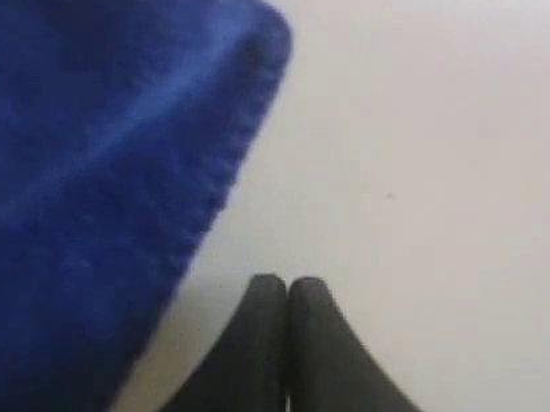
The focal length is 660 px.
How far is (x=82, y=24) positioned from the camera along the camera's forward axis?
10.6cm

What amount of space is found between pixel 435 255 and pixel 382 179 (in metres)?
0.026

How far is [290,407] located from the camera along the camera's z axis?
0.327ft

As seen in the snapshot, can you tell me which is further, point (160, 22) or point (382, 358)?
point (382, 358)

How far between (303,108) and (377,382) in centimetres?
6.1

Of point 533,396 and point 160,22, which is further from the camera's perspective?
point 533,396

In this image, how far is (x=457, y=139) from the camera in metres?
0.150

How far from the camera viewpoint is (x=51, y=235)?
113 mm

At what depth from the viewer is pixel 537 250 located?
17.2 cm

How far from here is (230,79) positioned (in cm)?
11.9

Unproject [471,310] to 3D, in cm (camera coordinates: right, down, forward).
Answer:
(4.9, 2.6, 16.7)

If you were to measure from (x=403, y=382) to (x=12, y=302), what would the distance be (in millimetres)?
93

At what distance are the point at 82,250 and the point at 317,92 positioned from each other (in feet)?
0.174

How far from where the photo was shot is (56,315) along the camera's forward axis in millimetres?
117

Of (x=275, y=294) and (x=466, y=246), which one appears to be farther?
(x=466, y=246)

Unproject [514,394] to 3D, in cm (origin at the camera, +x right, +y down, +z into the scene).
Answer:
(6.5, 5.1, 18.3)

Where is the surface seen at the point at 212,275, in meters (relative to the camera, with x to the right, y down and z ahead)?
(-0.012, 0.013, 0.129)

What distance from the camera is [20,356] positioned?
0.116 metres

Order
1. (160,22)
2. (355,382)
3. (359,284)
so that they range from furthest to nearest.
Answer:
(359,284) → (160,22) → (355,382)

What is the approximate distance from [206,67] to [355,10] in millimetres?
34

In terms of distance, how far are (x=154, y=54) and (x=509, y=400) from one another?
0.443ft

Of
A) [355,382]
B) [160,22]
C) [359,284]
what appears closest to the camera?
[355,382]

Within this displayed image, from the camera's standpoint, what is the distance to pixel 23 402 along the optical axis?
118 millimetres
